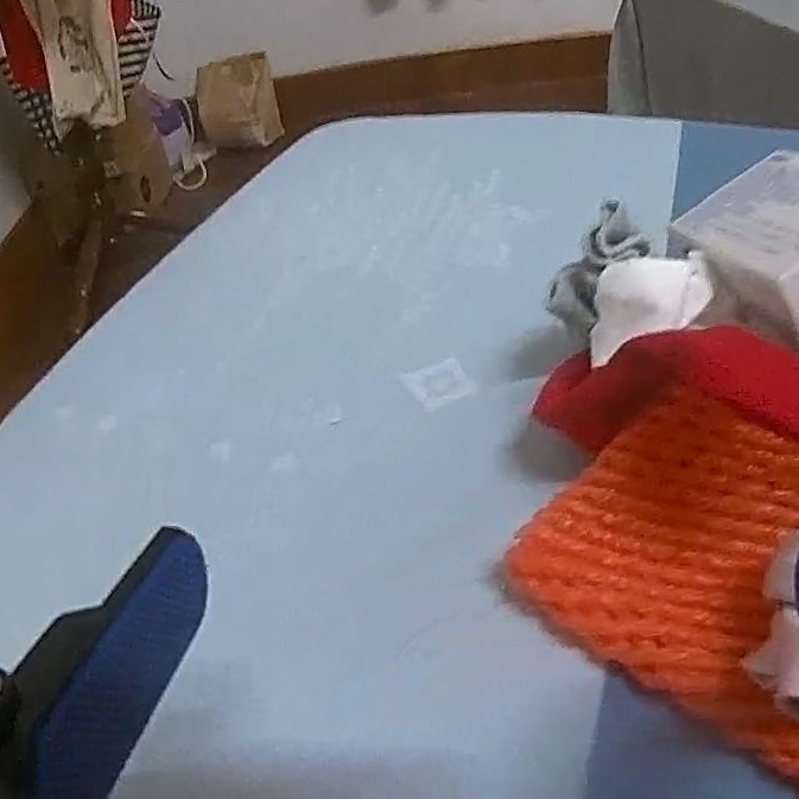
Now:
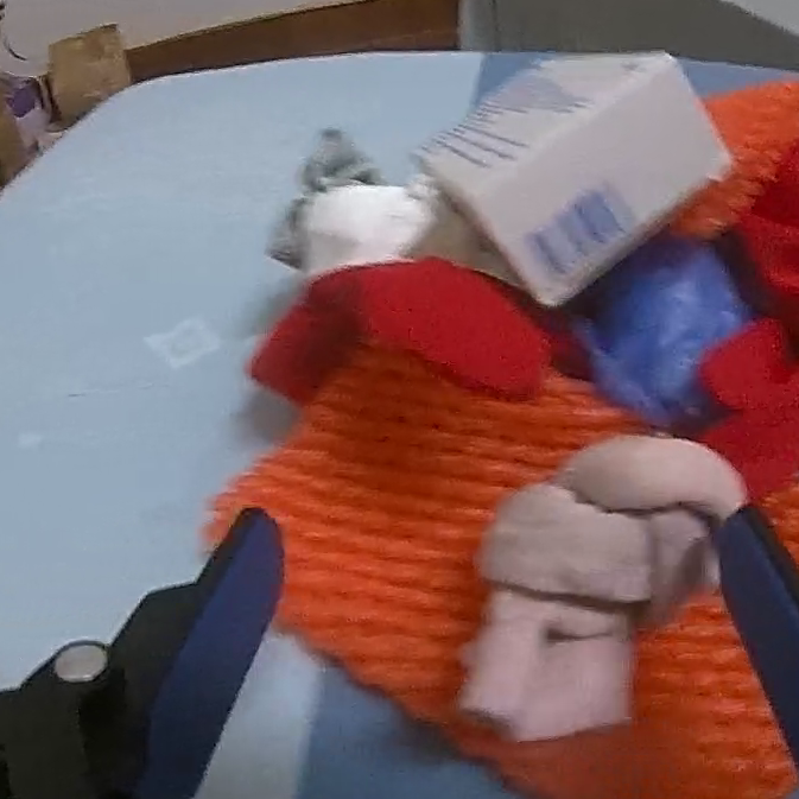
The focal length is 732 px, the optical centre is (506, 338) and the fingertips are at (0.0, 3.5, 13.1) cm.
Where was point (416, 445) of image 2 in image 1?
[696, 486]
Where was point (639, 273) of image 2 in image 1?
out of view
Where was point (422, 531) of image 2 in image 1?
[698, 560]
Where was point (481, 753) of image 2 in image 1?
[749, 744]
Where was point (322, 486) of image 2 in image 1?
[612, 519]
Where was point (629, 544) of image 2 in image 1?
out of view
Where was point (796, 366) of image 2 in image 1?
out of view
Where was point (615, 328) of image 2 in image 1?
out of view
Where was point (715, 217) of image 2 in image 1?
out of view
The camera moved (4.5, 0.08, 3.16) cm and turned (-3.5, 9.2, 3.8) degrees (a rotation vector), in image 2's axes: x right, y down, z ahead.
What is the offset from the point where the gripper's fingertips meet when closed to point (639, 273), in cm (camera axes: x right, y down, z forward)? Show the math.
Match in image 1: out of view, so can't triangulate
Depth by eye ~ 18.0 cm
Right of the camera = (x - centre x) * depth / focal length = (639 - 506) * 18.0 / 732 = 3.3 cm
Down from the camera = (y - centre y) * depth / focal length = (273 - 338) * 18.0 / 732 = -1.6 cm
From the fingertips = (right, down, depth) - fingertips = (3.3, -1.6, 18.0) - (0.0, 3.5, 13.1) = (3.3, -5.1, 4.9) cm
Between the fingers? no
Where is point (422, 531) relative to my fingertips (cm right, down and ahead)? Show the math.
Match in image 1: (698, 560)
Lens distortion: too large to triangulate
Depth by eye ~ 16.3 cm
Right of the camera = (x - centre x) * depth / focal length = (422 - 506) * 16.3 / 732 = -1.9 cm
Down from the camera = (y - centre y) * depth / focal length = (531 - 338) * 16.3 / 732 = 4.3 cm
From the fingertips = (right, down, depth) - fingertips = (-1.9, 4.3, 16.3) - (0.0, 3.5, 13.1) = (-1.9, 0.8, 3.2) cm
Between the fingers? no
